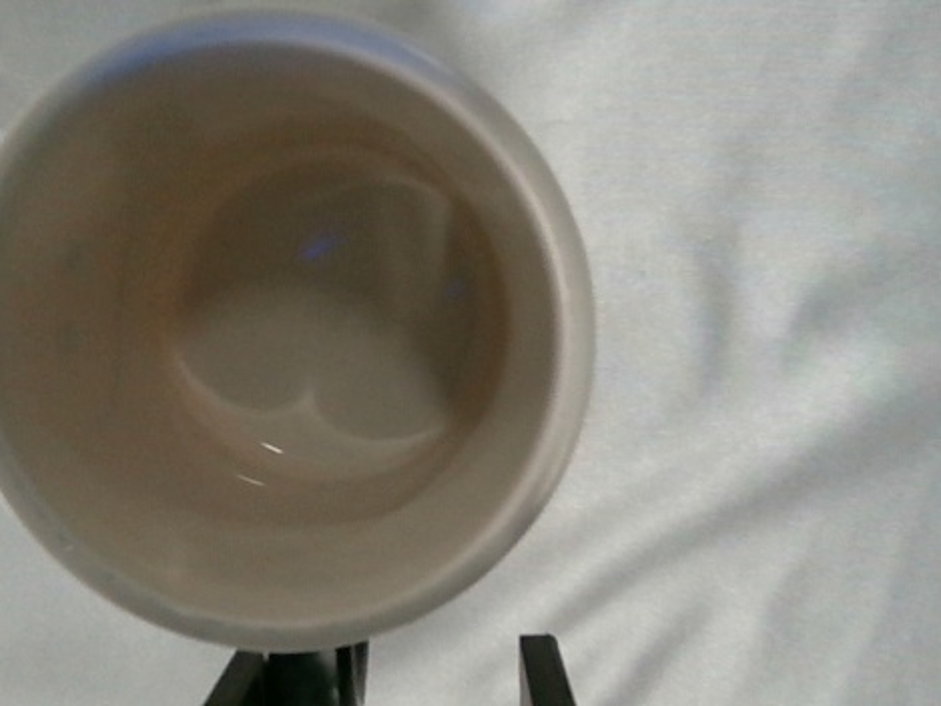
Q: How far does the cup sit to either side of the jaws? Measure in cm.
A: left: 2.9 cm
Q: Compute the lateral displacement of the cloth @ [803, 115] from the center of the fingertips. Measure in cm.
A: right: 9.9 cm
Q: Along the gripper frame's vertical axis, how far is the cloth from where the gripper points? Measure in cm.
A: up: 12.4 cm
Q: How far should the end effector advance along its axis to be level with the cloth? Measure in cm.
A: around 4.2 cm
